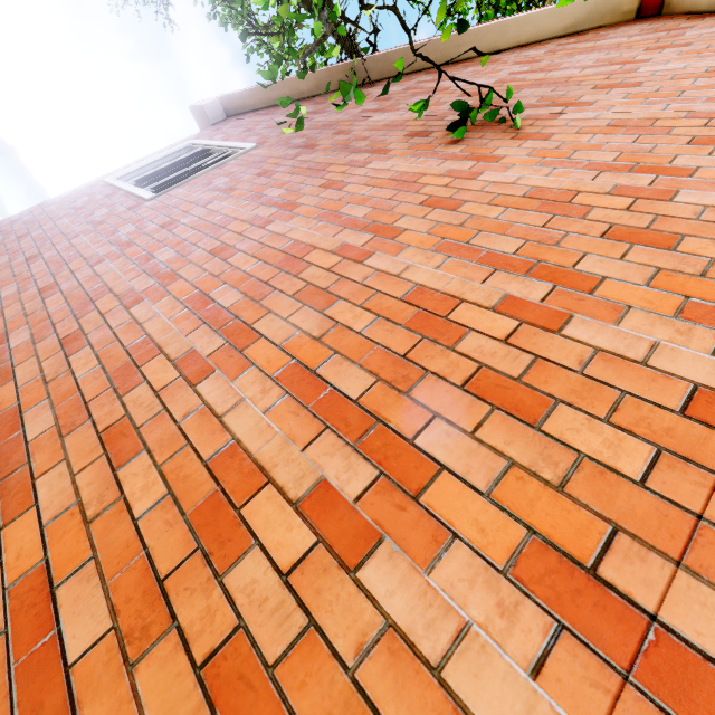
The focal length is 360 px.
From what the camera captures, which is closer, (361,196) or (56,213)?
(361,196)

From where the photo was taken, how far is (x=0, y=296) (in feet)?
9.09

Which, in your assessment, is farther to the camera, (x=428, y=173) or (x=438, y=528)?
(x=428, y=173)

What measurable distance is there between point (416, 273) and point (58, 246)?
352cm

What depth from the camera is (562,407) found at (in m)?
1.04

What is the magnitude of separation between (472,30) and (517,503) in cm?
585

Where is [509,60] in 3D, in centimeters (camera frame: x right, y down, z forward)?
(175, -341, 411)

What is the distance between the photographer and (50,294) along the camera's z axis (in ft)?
8.40

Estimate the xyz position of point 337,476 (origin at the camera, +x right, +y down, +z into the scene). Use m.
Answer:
(-0.06, 0.35, 1.06)

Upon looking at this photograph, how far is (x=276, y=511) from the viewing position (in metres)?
1.03

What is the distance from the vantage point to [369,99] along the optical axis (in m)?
4.45

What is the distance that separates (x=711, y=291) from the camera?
1203 millimetres

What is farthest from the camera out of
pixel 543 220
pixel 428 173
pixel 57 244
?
pixel 57 244

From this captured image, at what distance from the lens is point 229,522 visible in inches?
41.0

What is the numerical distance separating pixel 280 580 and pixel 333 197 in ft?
7.81

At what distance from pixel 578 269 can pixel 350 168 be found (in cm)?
211

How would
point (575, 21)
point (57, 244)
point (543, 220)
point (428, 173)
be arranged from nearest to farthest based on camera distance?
point (543, 220) < point (428, 173) < point (57, 244) < point (575, 21)

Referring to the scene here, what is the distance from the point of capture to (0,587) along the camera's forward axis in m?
1.07

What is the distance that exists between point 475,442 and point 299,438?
0.55 m

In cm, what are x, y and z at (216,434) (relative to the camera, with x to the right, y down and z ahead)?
(-51, 28, 129)

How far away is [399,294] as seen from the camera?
1596 millimetres

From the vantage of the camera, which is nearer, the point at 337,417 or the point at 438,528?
the point at 438,528

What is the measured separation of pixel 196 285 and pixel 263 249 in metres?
0.46
